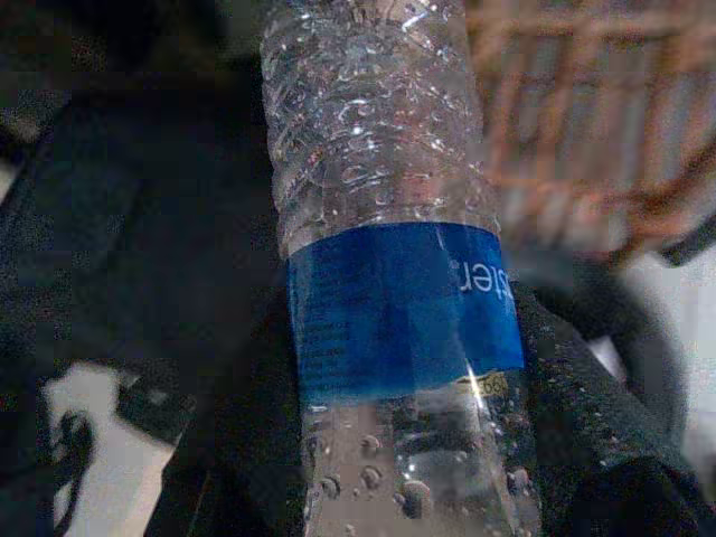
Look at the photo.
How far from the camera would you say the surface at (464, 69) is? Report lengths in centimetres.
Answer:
10.1
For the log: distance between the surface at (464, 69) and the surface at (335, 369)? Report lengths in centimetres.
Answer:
7.3
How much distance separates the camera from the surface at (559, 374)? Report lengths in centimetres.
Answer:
6.7
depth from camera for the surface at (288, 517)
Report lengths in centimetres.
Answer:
6.5
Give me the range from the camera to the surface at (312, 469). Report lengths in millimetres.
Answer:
70
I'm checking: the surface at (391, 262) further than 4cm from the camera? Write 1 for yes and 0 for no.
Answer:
1
